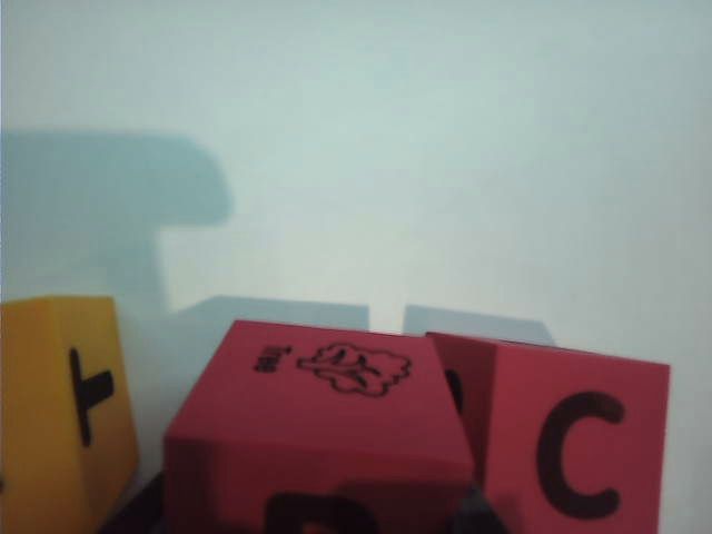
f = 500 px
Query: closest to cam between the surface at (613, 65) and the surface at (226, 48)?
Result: the surface at (226, 48)
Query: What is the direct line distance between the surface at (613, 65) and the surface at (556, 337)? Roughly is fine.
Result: about 108 mm
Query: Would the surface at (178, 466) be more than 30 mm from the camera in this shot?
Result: yes
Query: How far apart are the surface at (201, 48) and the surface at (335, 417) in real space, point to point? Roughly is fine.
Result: about 130 mm
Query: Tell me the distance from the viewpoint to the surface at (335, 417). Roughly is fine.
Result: about 89 mm
